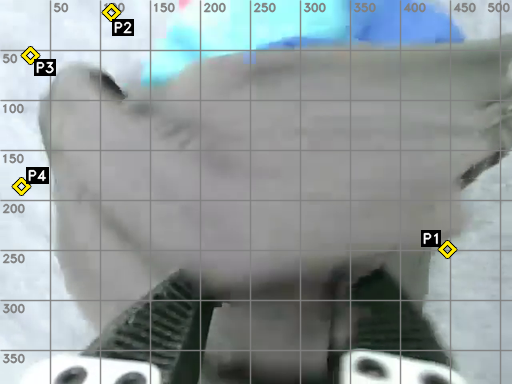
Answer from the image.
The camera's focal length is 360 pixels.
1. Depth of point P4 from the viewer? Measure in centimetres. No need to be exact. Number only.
23
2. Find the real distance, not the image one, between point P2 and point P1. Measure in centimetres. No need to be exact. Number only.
24
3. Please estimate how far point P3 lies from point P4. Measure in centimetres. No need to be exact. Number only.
8
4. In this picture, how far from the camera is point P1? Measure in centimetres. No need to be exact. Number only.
22
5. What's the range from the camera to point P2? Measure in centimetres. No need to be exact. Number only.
21
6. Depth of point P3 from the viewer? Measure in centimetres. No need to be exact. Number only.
21
